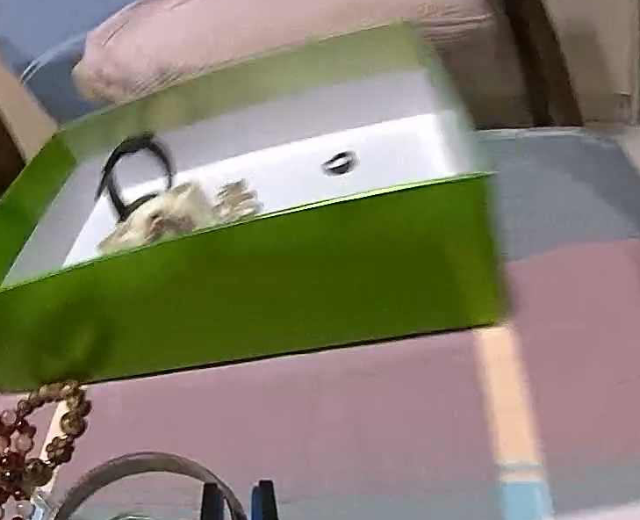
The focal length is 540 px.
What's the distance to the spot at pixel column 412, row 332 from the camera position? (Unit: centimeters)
22.5

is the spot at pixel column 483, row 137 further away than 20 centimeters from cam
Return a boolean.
True

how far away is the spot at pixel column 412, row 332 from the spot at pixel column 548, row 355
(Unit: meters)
0.058

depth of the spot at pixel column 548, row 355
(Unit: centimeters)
20.1

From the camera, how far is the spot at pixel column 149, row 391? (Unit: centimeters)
24.2

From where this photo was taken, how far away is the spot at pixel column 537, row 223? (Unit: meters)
0.257

